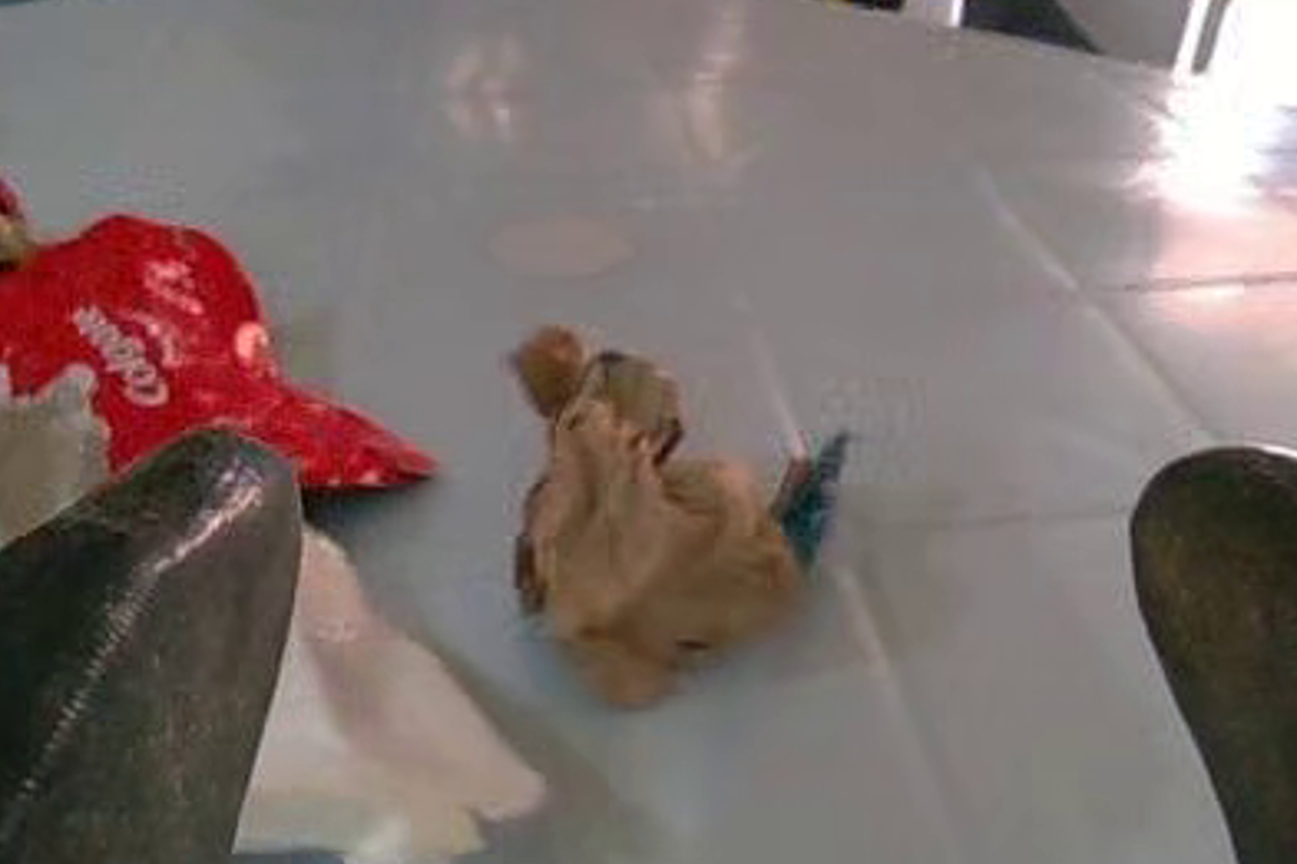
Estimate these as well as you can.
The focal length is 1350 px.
(1) What is the true length of the brown ball seen at (663, 531), not its size in pixels?
Solution: 6.7 cm
(2) How wide should I open the fingers to get around the brown ball seen at (663, 531)?
Solution: 4.3 cm
(3) I'd like the distance from the camera to the brown ball seen at (663, 531).
Solution: 25.2 cm
